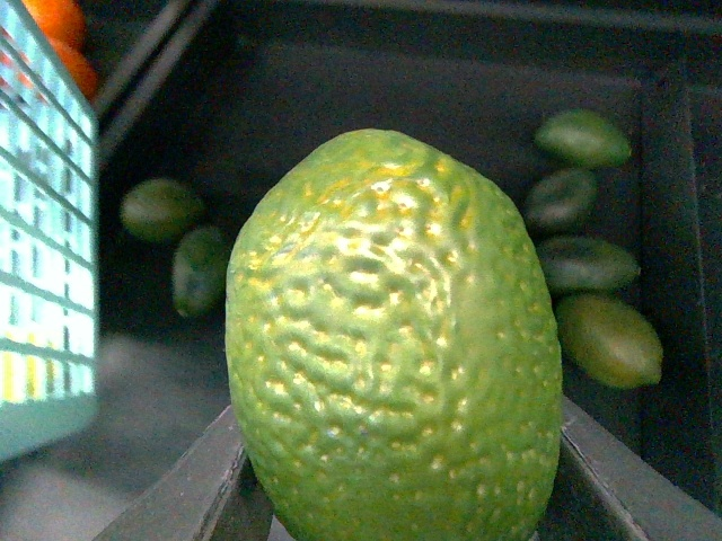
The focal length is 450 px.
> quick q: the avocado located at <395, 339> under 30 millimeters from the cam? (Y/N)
N.
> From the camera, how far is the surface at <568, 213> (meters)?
Approximately 0.432 meters.
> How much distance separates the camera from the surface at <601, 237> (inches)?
Approximately 17.6 inches.
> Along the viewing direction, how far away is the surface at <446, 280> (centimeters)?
Approximately 6.2 centimeters.
